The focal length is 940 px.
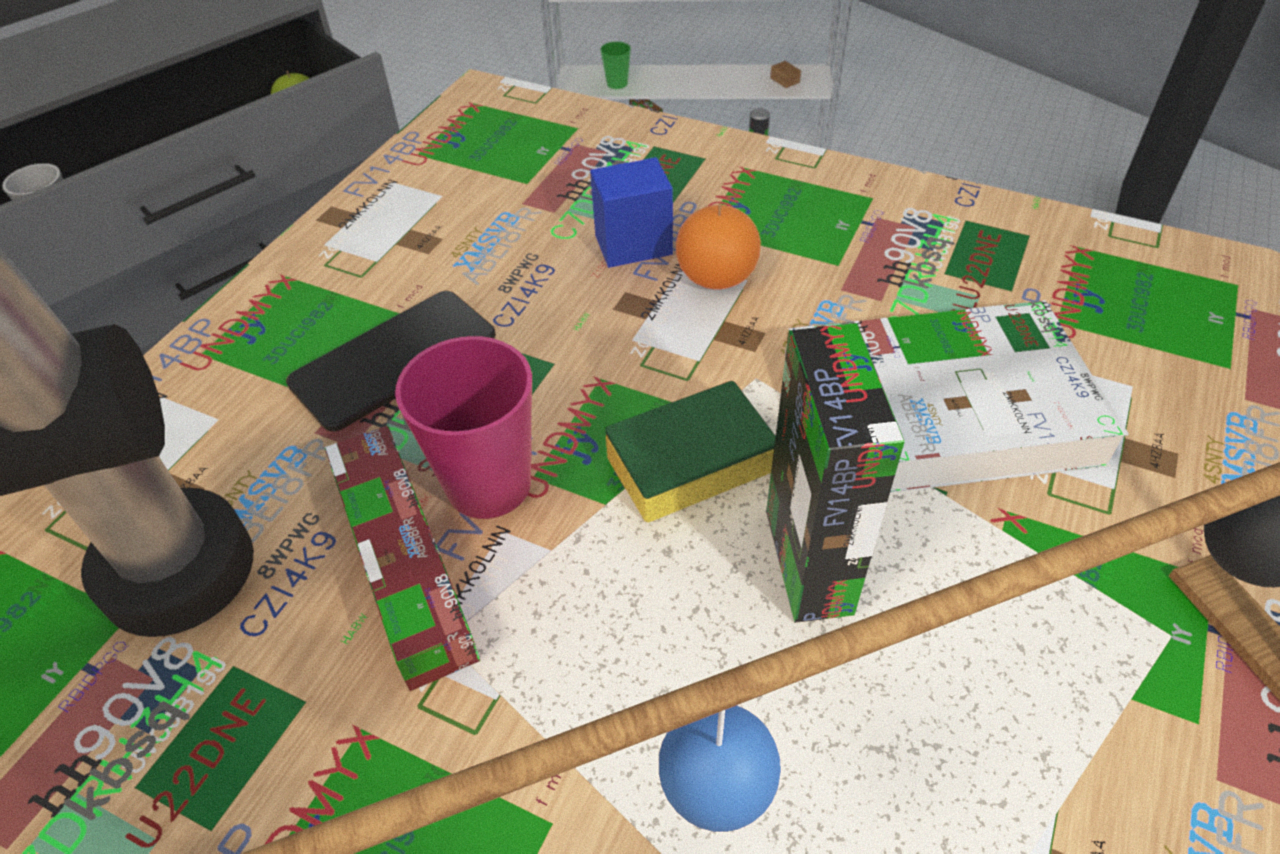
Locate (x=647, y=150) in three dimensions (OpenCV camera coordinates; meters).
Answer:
(0.007, -0.276, 0.932)

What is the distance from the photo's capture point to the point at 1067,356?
680 mm

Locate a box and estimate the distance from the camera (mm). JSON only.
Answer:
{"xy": [401, 560], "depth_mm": 577}

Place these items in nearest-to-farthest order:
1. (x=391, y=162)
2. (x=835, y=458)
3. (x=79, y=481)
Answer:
(x=835, y=458), (x=79, y=481), (x=391, y=162)

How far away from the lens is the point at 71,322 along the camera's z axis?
1.323m

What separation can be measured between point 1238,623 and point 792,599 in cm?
26.6

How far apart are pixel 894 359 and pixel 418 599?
374 mm

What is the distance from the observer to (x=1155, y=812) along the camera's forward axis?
0.503 metres

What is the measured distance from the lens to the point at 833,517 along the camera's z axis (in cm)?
49.9

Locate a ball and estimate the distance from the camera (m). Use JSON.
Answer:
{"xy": [721, 771], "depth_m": 0.286}

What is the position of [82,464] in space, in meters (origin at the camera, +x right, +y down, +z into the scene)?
(-0.289, 0.019, 0.485)

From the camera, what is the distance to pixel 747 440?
63.7 cm

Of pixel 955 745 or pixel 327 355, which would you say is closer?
pixel 955 745

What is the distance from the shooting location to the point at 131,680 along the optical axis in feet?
1.875

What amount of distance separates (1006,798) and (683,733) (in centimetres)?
30.2

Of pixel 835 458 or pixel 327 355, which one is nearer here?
pixel 835 458

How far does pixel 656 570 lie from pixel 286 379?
0.335m

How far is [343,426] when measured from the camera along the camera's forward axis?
69.8 centimetres

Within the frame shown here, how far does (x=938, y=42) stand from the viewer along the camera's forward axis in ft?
9.681
